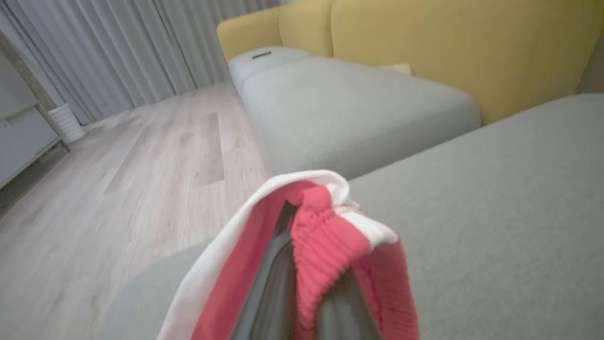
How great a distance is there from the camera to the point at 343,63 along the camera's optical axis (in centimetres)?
111.9

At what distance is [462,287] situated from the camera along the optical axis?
21.3 centimetres

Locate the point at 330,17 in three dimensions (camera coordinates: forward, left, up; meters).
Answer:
(1.365, -0.172, 0.982)

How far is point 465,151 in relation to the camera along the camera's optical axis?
38.5 centimetres

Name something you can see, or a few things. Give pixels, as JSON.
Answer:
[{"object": "garment", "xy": [325, 236]}]

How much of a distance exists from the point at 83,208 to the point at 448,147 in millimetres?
1721

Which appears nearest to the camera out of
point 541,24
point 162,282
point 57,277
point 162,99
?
point 162,282

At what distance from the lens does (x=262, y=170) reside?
1177mm

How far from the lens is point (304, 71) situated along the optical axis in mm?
1061

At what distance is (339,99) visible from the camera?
2.326 feet

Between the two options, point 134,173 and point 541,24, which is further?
point 134,173

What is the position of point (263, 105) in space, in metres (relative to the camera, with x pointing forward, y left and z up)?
(0.930, 0.158, 0.305)

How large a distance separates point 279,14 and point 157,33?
5.478ft

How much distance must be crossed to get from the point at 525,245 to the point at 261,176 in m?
1.00

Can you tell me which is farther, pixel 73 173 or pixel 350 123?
pixel 73 173

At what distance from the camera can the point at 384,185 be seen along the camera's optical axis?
1.191 ft

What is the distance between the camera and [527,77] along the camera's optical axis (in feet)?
1.85

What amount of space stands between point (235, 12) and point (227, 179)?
2.88m
